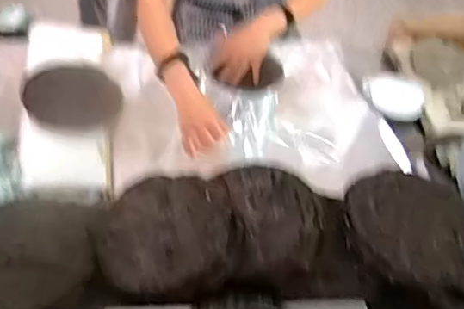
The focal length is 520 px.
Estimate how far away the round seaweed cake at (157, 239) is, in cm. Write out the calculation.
Edge pixels: (94, 239), (236, 239)
Physical size ≈ 21.2 cm
Size in the image = 236 − 94 = 142 px
Distance from the camera = focal length × physical size / size in the image = 520 × 21.2 / 142 = 77.6 cm
